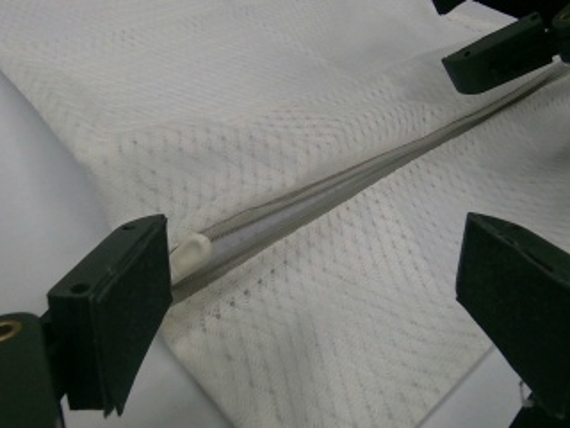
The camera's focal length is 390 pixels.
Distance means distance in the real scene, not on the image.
> Find the distance between the spot at x=152, y=129 and the spot at x=134, y=113.
61 mm
> Could you estimate how far the spot at x=465, y=65 is from the camera?
196 mm
> So how far away from us is the spot at x=554, y=84 in this picture?
286 mm
> Find the depth of the spot at x=152, y=129.
171 mm
> Let me know the depth of the spot at x=134, y=113.
222 mm
> I want to know how far the spot at x=554, y=84 is from the spot at x=506, y=339.
281 mm
